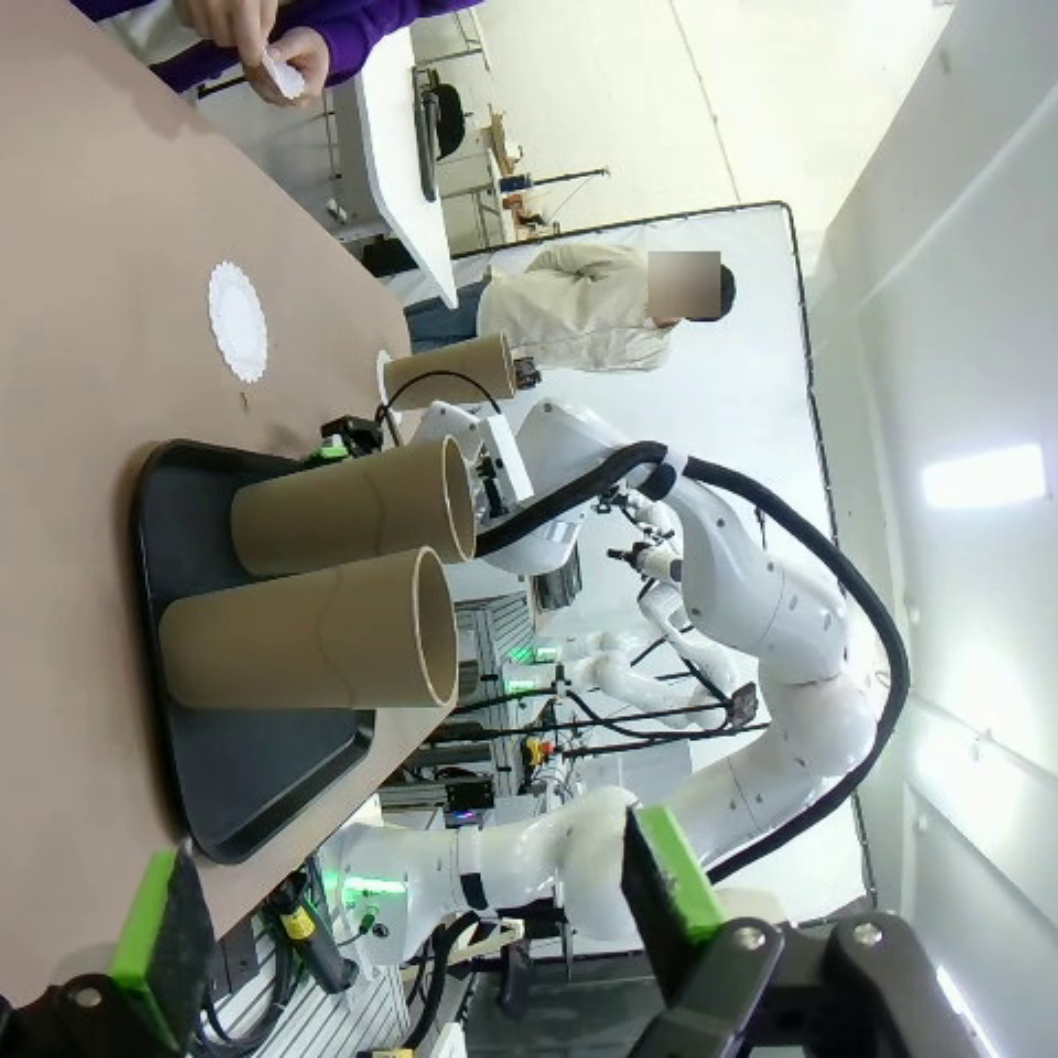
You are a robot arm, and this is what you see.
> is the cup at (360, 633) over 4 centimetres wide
yes
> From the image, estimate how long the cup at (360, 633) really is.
16.7 centimetres
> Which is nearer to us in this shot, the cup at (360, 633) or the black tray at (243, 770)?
the cup
